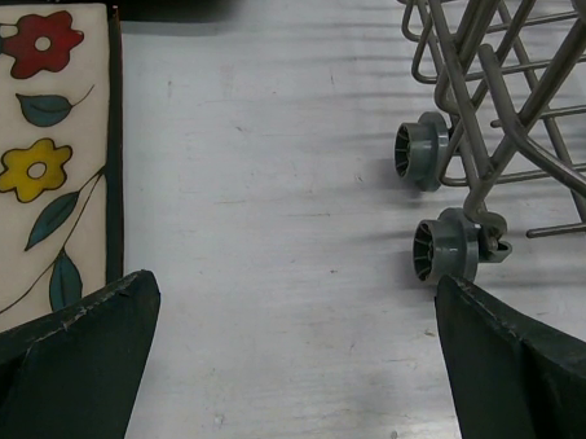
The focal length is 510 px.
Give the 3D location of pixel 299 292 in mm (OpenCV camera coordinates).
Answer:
(3, 30, 212)

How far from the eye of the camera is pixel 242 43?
29.1cm

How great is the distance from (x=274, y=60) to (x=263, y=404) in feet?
0.61

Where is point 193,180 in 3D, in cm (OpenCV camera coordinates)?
(-4.6, -1.8, 24.0)

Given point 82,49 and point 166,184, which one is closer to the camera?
point 166,184

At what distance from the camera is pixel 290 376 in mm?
194

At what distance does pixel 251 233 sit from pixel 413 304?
0.08m

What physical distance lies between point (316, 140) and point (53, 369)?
7.26 inches

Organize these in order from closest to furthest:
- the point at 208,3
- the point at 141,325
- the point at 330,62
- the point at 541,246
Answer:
the point at 141,325
the point at 541,246
the point at 330,62
the point at 208,3

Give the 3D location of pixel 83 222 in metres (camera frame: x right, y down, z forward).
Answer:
(-0.086, 0.001, 0.211)

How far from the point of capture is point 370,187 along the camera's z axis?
0.24 meters

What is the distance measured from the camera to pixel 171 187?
0.24m

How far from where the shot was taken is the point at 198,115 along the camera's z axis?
10.29 inches

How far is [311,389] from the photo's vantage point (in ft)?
0.63

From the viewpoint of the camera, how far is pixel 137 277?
0.14 meters

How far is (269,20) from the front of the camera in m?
0.30

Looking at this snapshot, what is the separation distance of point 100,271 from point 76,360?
104 mm

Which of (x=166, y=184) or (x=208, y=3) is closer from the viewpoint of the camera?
(x=166, y=184)

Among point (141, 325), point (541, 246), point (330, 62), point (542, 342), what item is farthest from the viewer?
point (330, 62)

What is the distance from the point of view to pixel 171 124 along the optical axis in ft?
0.84

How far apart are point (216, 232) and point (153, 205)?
3.2 cm

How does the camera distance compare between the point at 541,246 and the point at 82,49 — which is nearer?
the point at 541,246

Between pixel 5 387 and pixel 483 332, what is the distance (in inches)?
3.47
